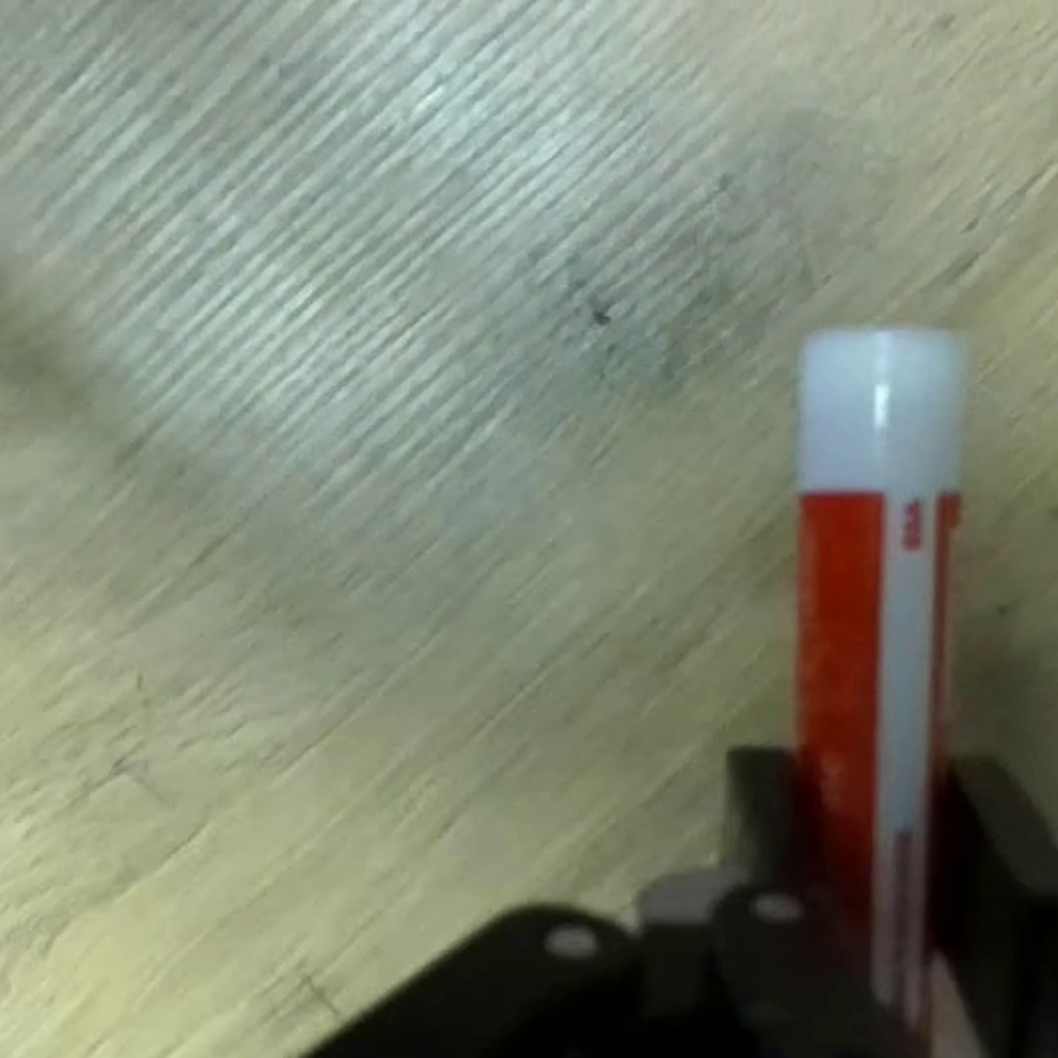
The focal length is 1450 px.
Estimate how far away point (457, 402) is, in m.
0.296
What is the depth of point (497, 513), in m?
0.299
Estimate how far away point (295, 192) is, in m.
0.290
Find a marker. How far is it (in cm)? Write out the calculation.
Location: (879, 392)
Edge pixels: (797, 674), (943, 682)
Span in the image = √((943 − 797)² + (682 − 674)²) = 146 px
Real span ≈ 1.6 cm
Depth = focal length × real span / span in the image = 1450 × 1.6 / 146 = 15.9 cm
